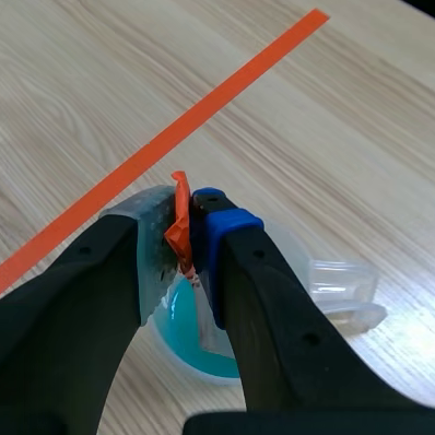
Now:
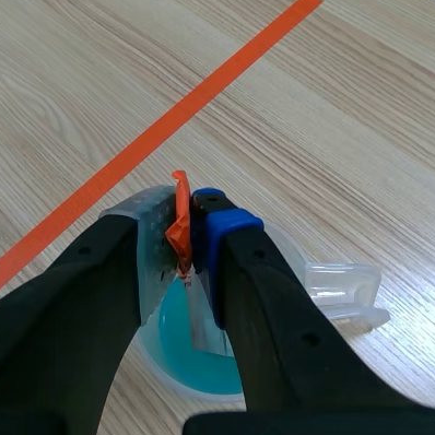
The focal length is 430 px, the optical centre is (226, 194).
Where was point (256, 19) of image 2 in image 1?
[265, 32]
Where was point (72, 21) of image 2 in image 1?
[88, 27]
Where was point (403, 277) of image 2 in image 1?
[400, 281]
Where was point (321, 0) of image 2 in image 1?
[328, 17]
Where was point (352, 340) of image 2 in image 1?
[350, 340]
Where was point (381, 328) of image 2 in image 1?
[378, 329]
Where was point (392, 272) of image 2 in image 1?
[389, 277]
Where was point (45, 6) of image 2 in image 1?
[62, 11]
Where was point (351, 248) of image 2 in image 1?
[351, 253]
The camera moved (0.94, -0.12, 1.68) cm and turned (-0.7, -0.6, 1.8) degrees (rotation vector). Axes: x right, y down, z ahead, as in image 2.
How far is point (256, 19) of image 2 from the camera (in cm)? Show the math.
Same point in image 1: (265, 32)
Lens distortion: small
Without the rotation = (265, 32) rotated by (0.7, 0.6, -1.8) degrees = (265, 25)
Parallax in x = 265 - 256 = 9 px, too small to triangulate
Depth ≈ 40.1 cm
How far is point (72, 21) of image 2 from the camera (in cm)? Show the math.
Same point in image 1: (88, 27)
Lens distortion: small
Without the rotation = (88, 27) rotated by (0.7, 0.6, -1.8) degrees = (87, 26)
Parallax in x = 87 - 72 = 15 px
Pixels from centre = 87 - 226 = -139 px
Depth = (focal length × move right - pixels from centre × move ahead) / parallax = (430 × 0.94 - (-139) × 1.68) / 15 = (404.2 - (-233.52)) / 15 = 637.72 / 15 = 42.5 cm
